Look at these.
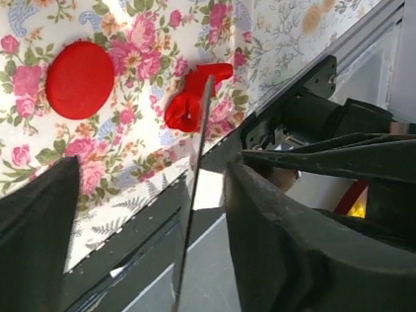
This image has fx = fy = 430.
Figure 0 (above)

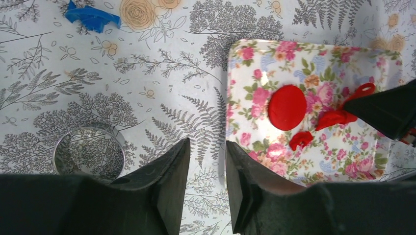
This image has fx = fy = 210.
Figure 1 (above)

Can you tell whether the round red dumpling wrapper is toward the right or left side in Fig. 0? left
